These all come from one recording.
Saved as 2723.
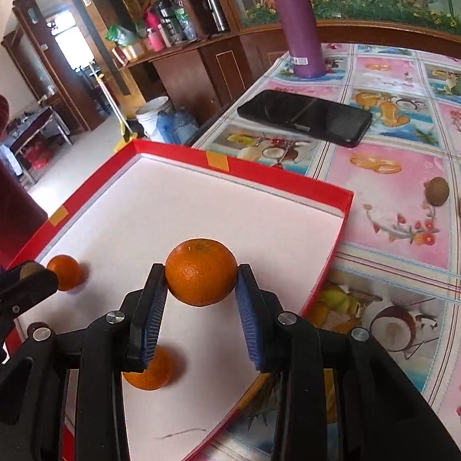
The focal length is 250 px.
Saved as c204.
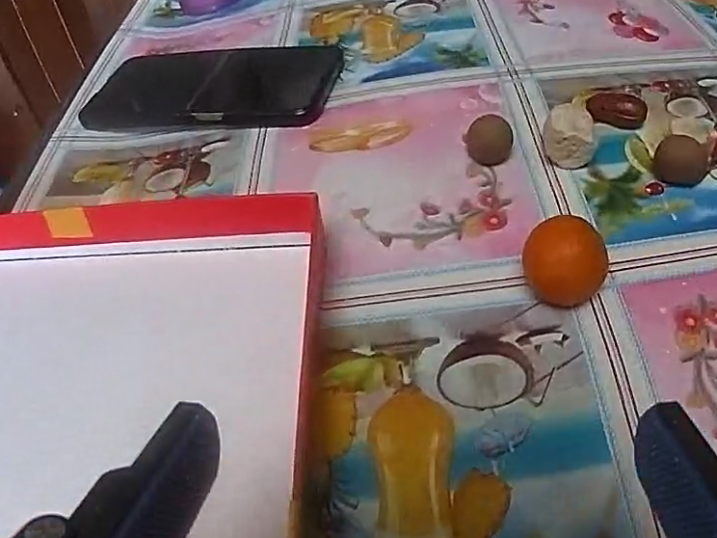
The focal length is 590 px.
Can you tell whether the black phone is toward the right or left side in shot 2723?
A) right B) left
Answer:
A
